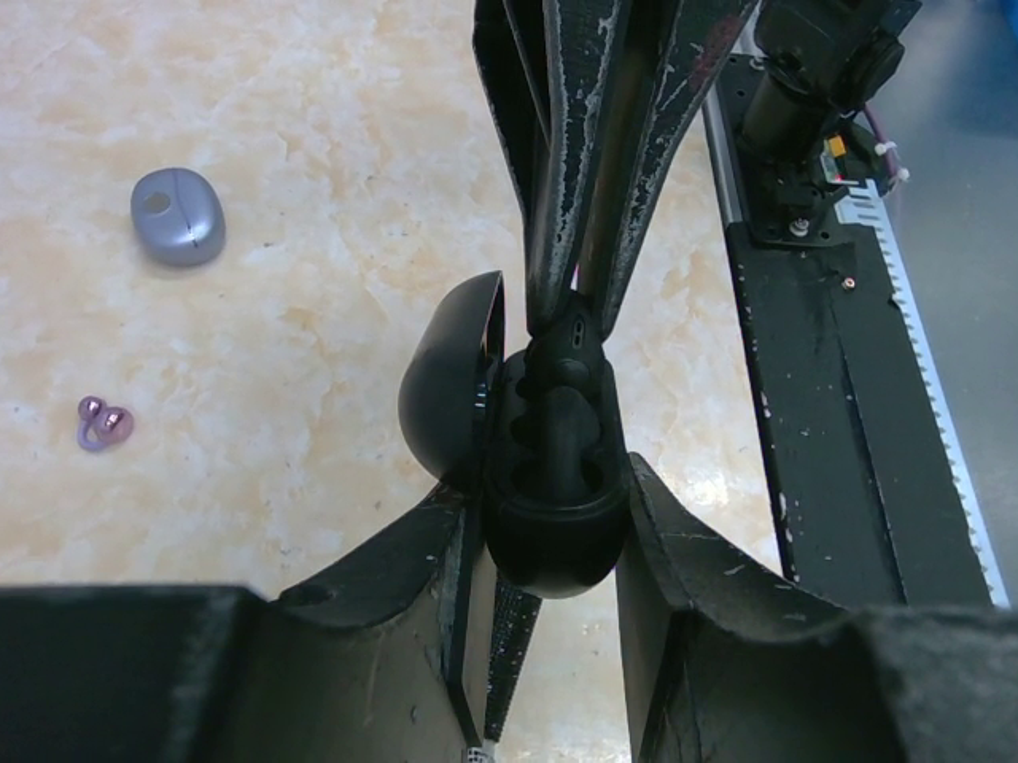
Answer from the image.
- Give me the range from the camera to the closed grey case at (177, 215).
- approximately 0.392 metres
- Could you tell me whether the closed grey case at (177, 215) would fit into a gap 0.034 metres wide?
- no
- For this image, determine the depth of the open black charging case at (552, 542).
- approximately 0.103 metres
